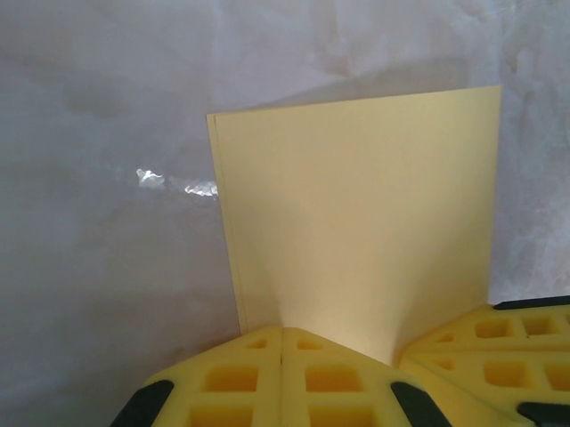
What's the along-axis gap between the gripper tips and the paper at pixel <357, 202>? Round it.
approx. 2 cm

How much left-right adjustment before the fingers are lined up with the paper at pixel <357, 202>? Round it.
right by 2 cm

Measure how far the paper at pixel <357, 202> sits above or below the gripper's centerline in the wrist view. Round it.
up by 3 cm

